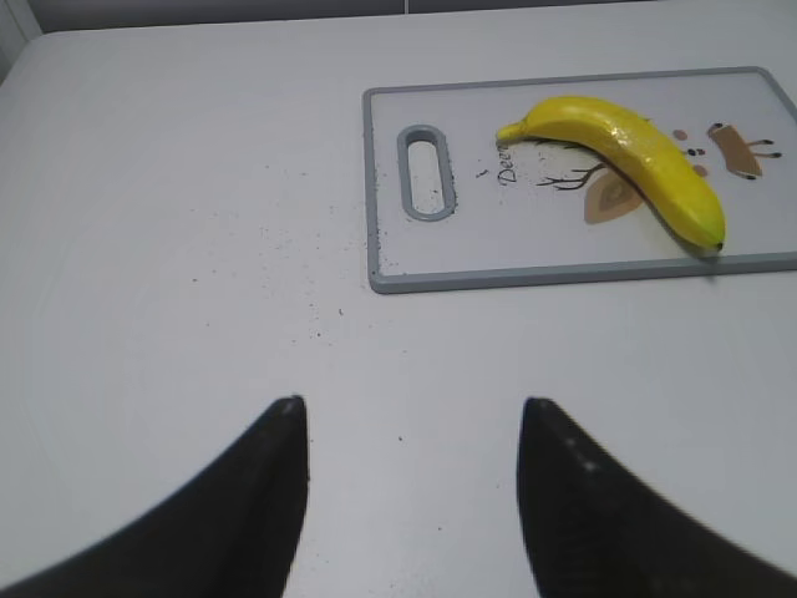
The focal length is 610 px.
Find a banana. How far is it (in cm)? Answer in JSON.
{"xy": [602, 125], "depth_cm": 46.9}
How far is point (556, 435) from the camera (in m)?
0.100
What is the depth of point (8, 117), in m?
0.573
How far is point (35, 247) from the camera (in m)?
0.463
